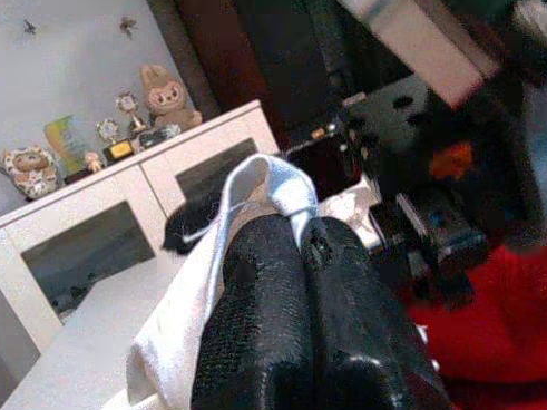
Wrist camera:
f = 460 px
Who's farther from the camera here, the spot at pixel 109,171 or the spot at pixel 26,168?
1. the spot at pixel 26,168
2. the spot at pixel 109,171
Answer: 1.
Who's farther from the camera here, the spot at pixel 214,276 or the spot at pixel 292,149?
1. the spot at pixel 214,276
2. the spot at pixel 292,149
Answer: 2.
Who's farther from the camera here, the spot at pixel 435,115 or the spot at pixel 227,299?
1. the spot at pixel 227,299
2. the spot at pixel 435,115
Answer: 2.
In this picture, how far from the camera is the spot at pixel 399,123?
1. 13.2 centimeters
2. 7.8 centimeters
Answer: 1.
